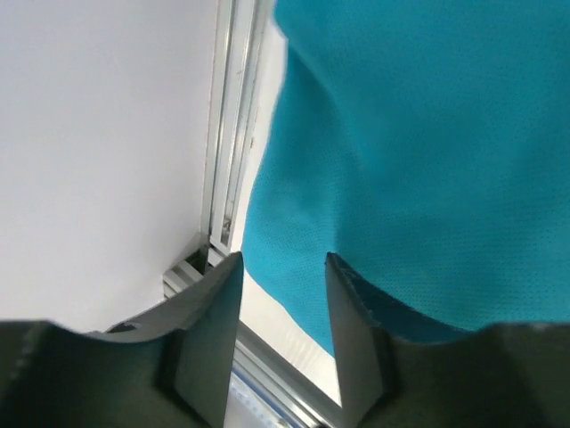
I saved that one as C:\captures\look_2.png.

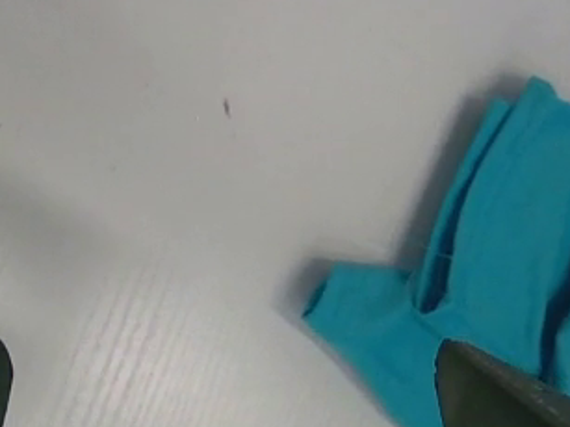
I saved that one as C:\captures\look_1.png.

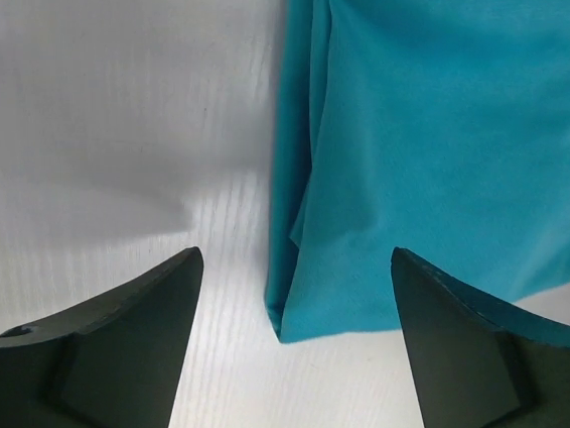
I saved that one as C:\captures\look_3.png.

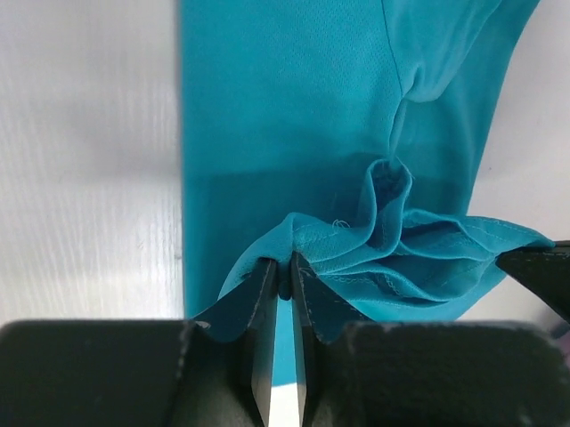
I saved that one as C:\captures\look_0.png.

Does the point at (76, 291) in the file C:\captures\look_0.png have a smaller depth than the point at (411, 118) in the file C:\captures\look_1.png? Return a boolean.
True
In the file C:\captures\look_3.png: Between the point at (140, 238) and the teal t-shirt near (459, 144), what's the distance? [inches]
5.7 inches.
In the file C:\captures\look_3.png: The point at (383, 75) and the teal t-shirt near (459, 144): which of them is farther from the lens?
The teal t-shirt near (459, 144).
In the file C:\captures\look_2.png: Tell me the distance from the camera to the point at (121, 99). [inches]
8.6 inches.
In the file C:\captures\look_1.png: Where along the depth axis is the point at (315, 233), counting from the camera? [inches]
11.6 inches.
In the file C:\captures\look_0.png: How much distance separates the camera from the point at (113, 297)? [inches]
7.7 inches.
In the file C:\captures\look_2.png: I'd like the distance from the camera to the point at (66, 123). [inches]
7.8 inches.
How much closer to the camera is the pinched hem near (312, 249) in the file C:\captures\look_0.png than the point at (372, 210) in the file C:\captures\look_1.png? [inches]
6.1 inches.
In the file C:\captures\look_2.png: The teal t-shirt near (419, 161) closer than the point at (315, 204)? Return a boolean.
True
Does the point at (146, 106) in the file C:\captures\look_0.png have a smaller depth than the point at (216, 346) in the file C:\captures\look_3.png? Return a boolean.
True
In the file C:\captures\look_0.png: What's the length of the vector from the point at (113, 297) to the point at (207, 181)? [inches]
3.4 inches.
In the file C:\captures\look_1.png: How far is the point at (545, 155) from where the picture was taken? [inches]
13.3 inches.
